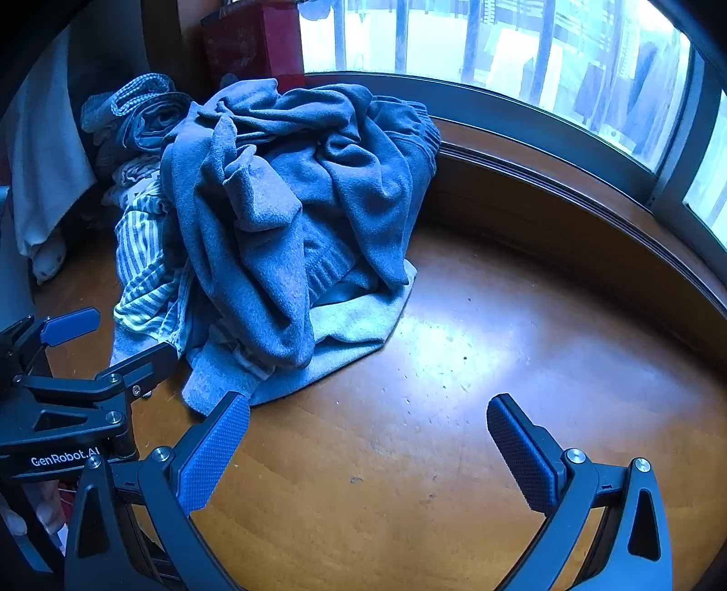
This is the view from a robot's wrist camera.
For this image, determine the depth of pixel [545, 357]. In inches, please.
8 in
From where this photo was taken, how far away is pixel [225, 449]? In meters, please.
0.08 m
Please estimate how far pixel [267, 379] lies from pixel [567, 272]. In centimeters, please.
31 cm
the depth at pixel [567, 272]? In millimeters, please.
251 mm
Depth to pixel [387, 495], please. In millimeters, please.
148 mm
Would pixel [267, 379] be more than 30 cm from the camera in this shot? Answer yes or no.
no
